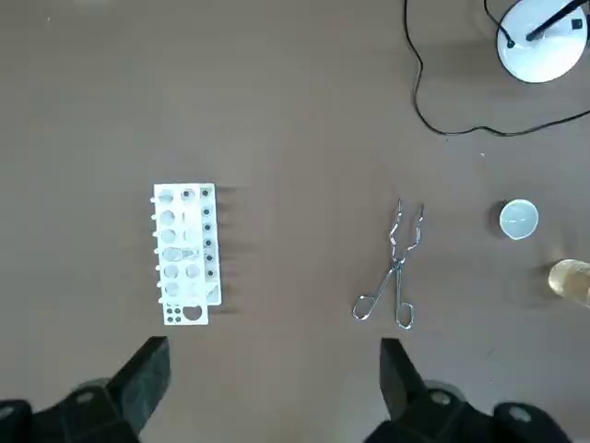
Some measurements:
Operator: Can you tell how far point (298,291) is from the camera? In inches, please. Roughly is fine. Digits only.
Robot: 26
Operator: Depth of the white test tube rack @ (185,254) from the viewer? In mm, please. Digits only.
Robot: 557
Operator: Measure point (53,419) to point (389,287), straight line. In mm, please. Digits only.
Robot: 602
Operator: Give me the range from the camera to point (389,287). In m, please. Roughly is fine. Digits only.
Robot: 0.65
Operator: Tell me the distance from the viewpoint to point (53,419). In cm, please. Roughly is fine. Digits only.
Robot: 9
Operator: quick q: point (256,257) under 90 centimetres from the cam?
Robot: yes
